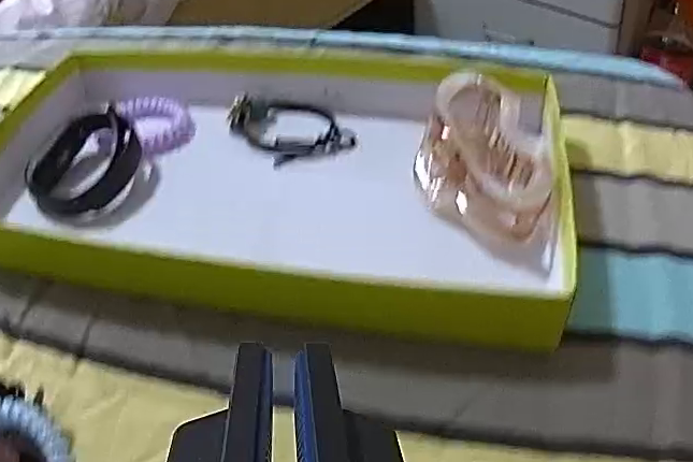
If I push the black wristband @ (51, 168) from its left side, will it move toward the centre or away from the centre of the photo?
toward the centre
Someone sharing the camera's viewpoint is told to glance toward the black wristband. With 12 o'clock straight ahead, should they glance nearer 3 o'clock or 9 o'clock?
9 o'clock
